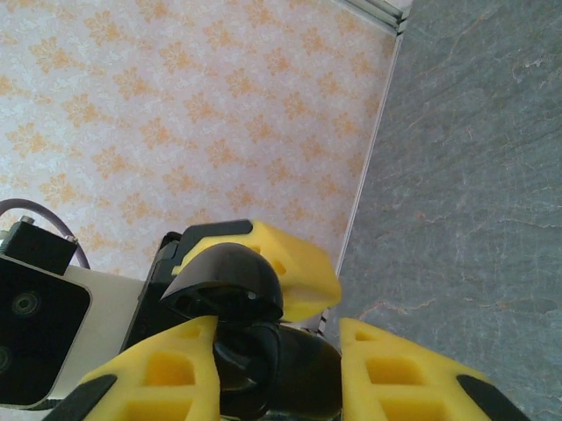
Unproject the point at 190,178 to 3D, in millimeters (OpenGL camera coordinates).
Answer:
(-180, 56, -656)

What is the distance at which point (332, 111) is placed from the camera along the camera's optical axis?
752 mm

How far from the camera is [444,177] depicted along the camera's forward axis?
1.669ft

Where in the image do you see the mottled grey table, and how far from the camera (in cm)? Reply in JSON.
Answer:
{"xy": [475, 175], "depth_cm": 46.2}

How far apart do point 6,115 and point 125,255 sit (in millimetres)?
291

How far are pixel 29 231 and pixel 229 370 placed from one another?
0.345 ft

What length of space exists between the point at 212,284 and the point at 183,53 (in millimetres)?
649

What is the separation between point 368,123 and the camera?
0.788 metres

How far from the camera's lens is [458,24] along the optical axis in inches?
22.00

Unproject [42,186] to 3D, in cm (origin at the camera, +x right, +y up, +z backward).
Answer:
(-40.4, 3.6, -56.8)

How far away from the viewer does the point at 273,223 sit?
0.729m

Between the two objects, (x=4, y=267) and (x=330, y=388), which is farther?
(x=4, y=267)

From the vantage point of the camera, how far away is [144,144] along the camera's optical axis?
2.031 feet

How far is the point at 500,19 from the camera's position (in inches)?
19.14

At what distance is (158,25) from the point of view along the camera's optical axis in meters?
0.607

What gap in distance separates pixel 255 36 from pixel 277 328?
27.58 inches

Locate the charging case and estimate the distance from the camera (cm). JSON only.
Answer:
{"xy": [263, 374], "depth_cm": 7.1}

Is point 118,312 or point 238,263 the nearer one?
point 238,263
